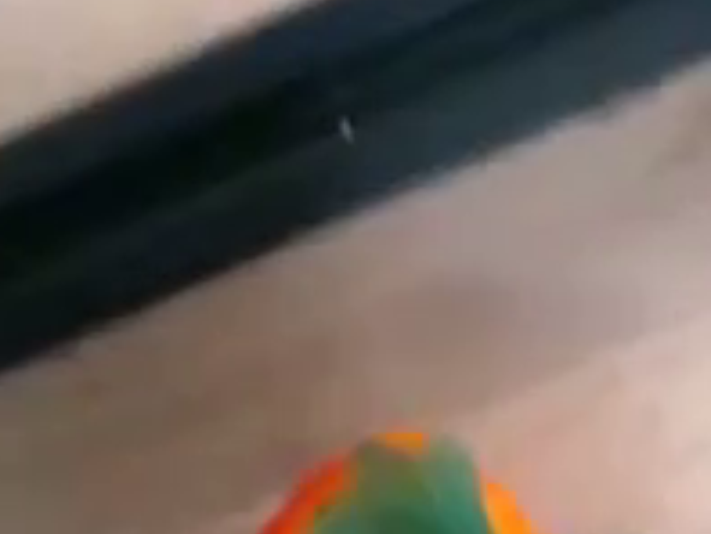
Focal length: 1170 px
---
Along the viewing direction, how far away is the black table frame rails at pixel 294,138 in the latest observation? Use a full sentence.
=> The camera is 4.9 in from the black table frame rails at pixel 294,138 in the latest observation.
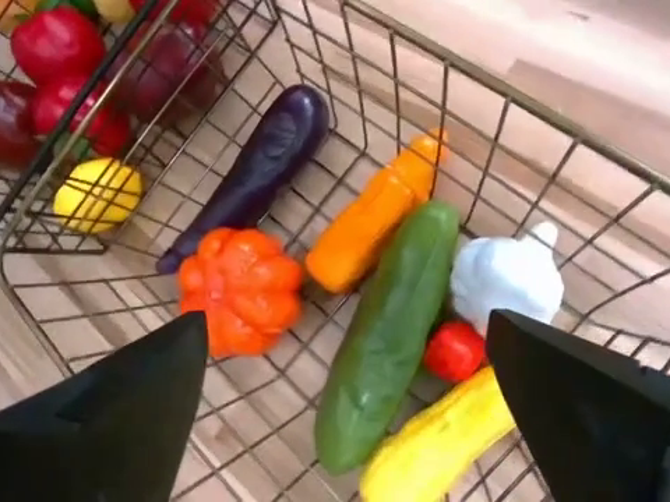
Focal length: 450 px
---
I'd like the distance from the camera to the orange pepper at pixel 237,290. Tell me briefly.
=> 10.3 in, roughly.
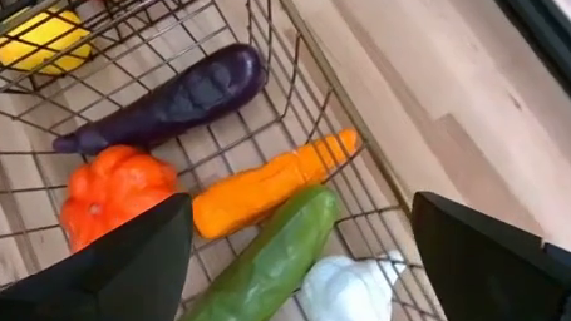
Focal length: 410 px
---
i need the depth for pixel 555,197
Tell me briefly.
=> The camera is 11.0 in from pixel 555,197.
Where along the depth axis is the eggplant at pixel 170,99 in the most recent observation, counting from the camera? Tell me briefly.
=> 10.9 in or so.
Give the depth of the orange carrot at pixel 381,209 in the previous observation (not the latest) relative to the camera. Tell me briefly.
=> 10.9 in or so.
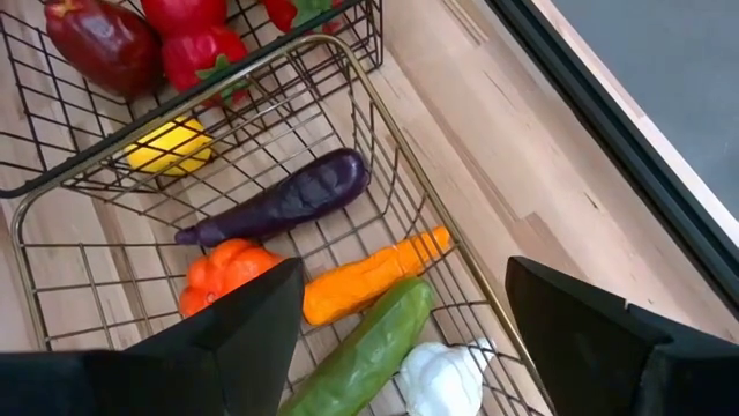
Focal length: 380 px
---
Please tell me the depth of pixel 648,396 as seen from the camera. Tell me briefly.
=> Maybe 2.3 in.
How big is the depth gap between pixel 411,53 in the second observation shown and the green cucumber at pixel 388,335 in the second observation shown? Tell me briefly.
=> Something like 2.7 in.
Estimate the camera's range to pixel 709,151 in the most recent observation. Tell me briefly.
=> Approximately 11.2 in.
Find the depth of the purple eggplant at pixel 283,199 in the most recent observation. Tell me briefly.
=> Depth: 11.3 in.
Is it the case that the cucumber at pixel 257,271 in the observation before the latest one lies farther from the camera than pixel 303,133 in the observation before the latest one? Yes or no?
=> No.
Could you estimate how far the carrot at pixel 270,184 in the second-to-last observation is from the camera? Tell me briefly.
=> Estimated at 10.6 in.
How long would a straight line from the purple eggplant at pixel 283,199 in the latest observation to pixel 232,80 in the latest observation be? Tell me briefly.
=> I'd say 3.9 in.
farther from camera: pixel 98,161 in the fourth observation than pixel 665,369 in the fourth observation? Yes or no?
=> Yes.
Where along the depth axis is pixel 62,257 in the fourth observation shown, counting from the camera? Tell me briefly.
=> Looks like 13.7 in.
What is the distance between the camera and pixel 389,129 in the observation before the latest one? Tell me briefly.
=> Roughly 11.7 in.
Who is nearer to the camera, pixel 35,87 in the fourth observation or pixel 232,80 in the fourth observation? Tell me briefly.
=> Pixel 232,80 in the fourth observation sits closer.
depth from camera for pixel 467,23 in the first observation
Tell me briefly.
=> I'd say 5.1 in.
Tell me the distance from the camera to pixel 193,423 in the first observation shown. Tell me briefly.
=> I'd estimate 5.4 in.
